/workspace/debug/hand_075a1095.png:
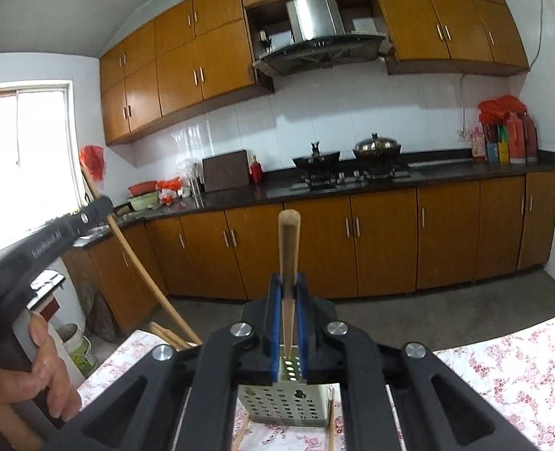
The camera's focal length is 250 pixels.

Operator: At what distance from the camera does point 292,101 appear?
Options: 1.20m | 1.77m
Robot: 1.77m
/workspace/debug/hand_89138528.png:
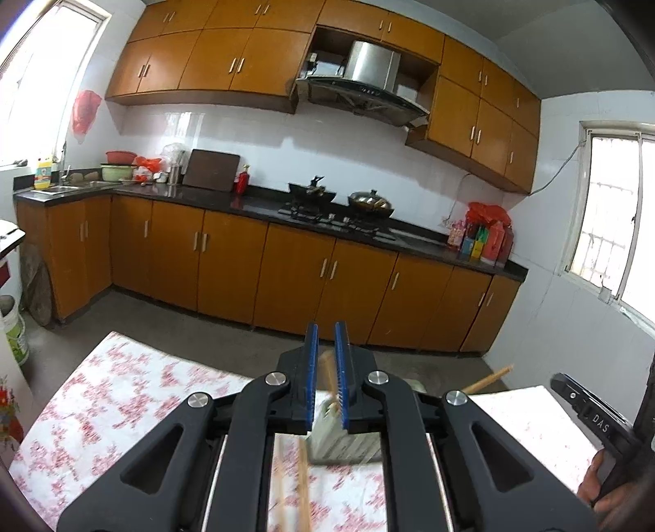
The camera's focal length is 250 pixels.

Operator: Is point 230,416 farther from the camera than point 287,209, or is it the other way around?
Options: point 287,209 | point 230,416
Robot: point 287,209
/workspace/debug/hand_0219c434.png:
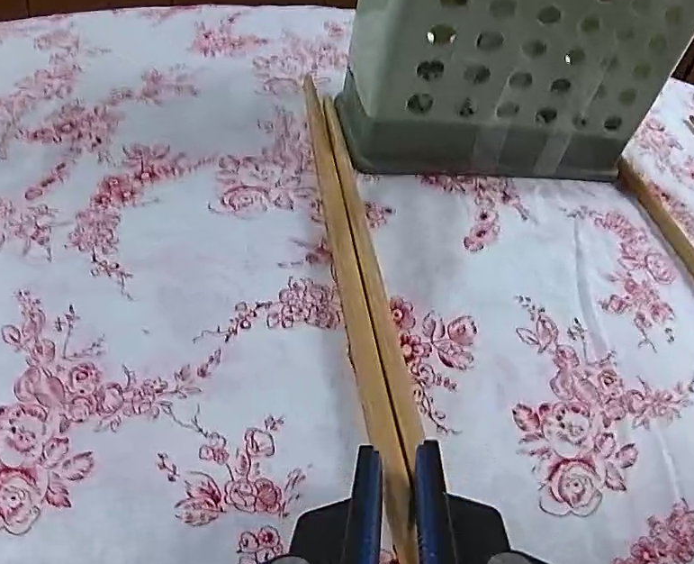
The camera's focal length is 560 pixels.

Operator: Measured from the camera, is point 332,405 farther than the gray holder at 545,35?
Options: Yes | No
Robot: No
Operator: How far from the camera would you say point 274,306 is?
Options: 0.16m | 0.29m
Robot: 0.16m
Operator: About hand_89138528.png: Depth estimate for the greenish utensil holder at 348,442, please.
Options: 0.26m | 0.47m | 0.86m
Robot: 0.26m
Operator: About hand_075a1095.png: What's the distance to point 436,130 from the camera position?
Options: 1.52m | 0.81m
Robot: 1.52m
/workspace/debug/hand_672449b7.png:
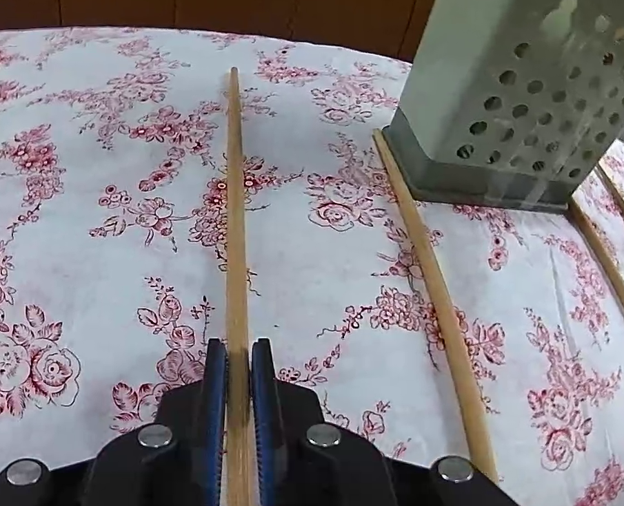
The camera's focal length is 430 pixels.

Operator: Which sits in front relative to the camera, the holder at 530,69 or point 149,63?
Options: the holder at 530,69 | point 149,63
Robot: the holder at 530,69
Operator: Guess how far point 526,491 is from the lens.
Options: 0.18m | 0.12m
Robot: 0.12m
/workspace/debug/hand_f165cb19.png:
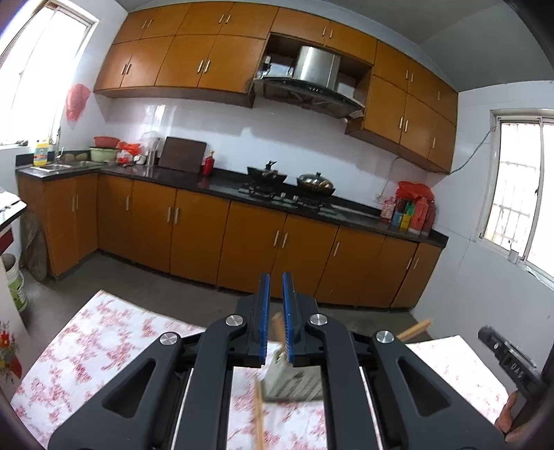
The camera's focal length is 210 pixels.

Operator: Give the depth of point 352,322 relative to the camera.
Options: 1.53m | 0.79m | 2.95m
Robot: 1.53m
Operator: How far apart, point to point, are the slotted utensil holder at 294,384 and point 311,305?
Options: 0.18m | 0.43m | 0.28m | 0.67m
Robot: 0.28m
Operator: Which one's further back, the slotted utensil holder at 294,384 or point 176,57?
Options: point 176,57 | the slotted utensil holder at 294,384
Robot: point 176,57
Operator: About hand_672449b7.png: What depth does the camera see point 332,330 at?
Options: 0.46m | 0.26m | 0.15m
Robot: 0.15m
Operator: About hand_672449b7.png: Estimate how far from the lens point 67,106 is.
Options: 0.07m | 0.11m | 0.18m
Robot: 0.18m
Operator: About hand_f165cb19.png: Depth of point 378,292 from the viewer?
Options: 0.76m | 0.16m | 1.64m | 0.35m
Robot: 1.64m
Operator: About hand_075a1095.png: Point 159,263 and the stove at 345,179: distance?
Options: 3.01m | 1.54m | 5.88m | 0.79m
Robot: 1.54m
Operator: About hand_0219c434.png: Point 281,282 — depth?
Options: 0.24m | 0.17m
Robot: 0.17m
